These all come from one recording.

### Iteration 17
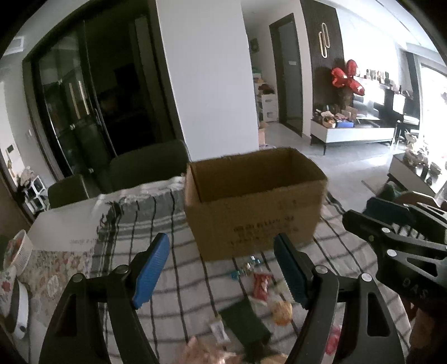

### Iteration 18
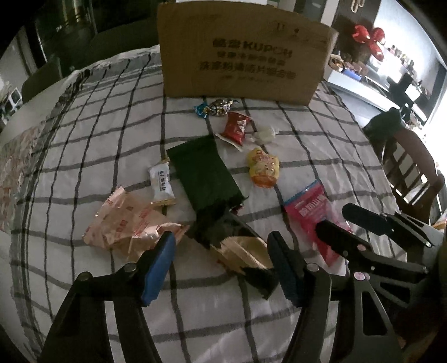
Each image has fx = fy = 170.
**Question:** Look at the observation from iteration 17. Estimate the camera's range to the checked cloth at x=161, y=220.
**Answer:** 0.438 meters.

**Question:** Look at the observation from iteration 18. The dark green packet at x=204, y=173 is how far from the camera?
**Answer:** Depth: 0.166 meters.

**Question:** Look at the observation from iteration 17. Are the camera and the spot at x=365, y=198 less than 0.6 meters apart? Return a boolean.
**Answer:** False

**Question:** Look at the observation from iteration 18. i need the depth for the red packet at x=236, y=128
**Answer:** 0.183 meters.

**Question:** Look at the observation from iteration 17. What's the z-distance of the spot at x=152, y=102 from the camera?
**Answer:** The camera is 1.211 meters from the spot at x=152, y=102.

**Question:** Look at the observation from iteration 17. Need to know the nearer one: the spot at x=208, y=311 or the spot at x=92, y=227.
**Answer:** The spot at x=208, y=311, I think.

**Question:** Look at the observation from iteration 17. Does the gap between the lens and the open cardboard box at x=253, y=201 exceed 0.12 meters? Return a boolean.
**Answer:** True

